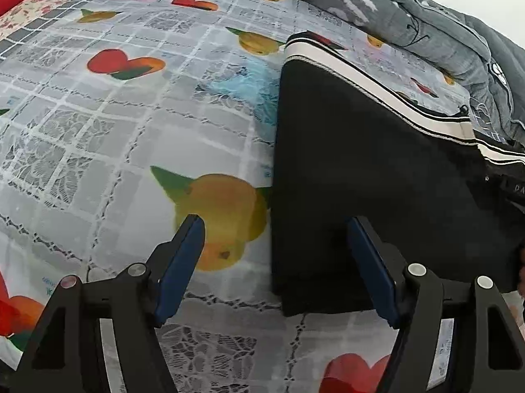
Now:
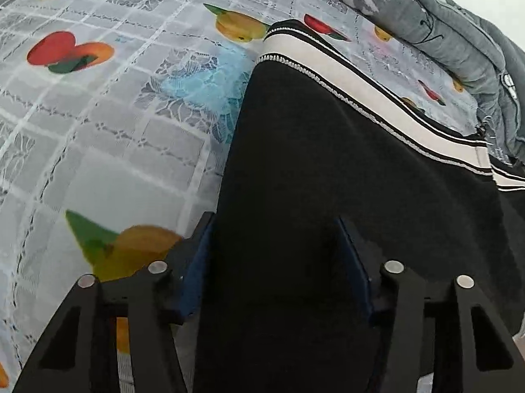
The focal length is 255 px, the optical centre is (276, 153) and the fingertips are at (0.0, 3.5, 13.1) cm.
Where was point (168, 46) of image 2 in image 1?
[206, 60]
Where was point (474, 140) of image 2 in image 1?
[457, 117]
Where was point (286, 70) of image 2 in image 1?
[308, 68]
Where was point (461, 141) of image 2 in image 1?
[447, 119]
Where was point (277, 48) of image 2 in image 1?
[298, 52]
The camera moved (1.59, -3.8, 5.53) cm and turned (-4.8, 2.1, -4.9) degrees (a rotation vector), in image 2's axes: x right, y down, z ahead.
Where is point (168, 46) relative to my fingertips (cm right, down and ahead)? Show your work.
Match in image 1: (206, 60)
Lens distortion: too large to triangulate
Depth by eye: about 17.9 cm
Right of the camera: about -8.7 cm
Down from the camera: about -8.6 cm
From the fingertips = (right, down, depth) - fingertips = (-8.7, -8.6, 17.9) - (0.0, 3.5, 13.1) = (-8.7, -12.1, 4.8) cm
Would closing now pinch that exact spot? no
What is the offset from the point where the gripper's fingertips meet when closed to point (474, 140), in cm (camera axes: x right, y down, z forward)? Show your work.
Match in image 1: (457, 117)
Lens distortion: too large to triangulate
Depth by eye: about 22.8 cm
Right of the camera: about 22.8 cm
Down from the camera: about -1.5 cm
From the fingertips = (right, down, depth) - fingertips = (22.8, -1.5, 22.8) - (0.0, 3.5, 13.1) = (22.8, -5.0, 9.7) cm
Would closing now pinch that exact spot? no
